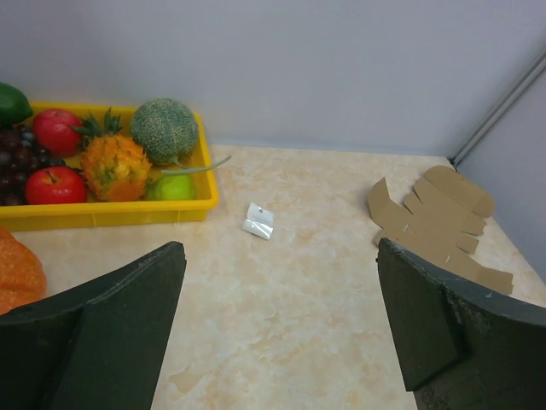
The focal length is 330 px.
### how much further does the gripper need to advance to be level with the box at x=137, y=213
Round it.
24cm.

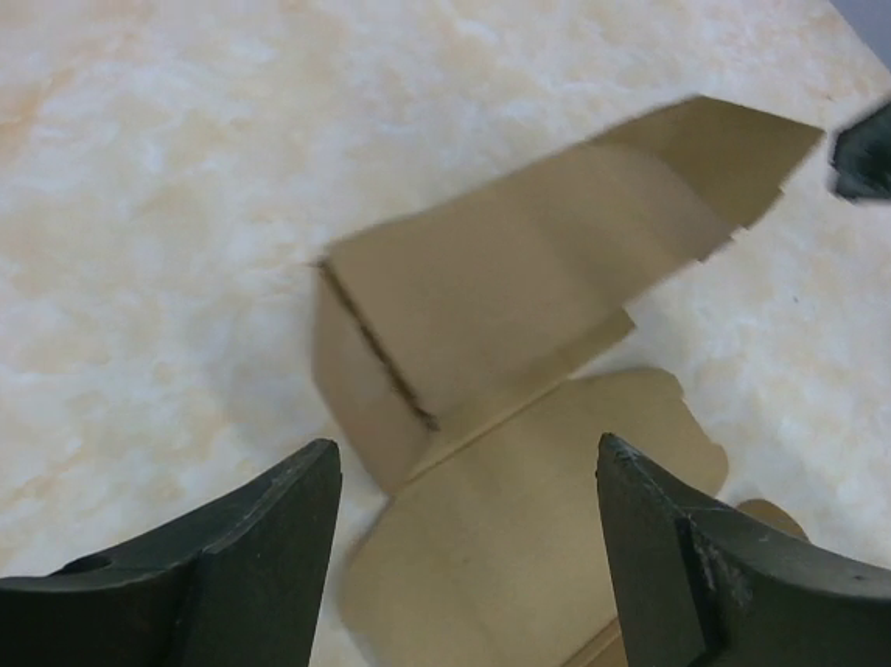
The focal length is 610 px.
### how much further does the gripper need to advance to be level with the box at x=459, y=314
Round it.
5cm.

